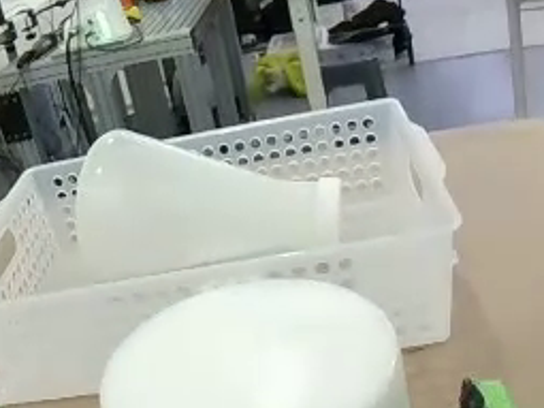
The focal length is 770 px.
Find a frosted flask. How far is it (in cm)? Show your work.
Position in the image: (161, 206)
Endpoints: (77, 205), (340, 205)
Size in the image = 340 - 77 = 263 px
True size ≈ 16.7 cm
Distance from the camera = focal length × true size / size in the image = 770 × 16.7 / 263 = 48.9 cm
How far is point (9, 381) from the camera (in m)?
0.426
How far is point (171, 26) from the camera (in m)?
2.208
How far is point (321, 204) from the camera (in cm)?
47.8
